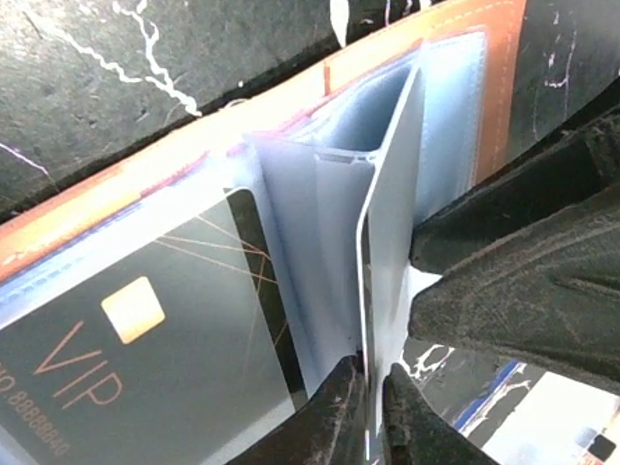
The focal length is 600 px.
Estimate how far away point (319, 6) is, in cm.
11.3
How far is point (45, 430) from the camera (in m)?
0.109
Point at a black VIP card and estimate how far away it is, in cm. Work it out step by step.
Pixel: (142, 368)
Opposite edges: (21, 443), (278, 291)
Span in the image = √((278 - 21)² + (443 - 291)²) = 299 px
True span ≈ 5.9 cm
Distance = focal length · true span / span in the image = 600 · 5.9 / 299 = 11.8 cm
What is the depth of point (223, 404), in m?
0.146
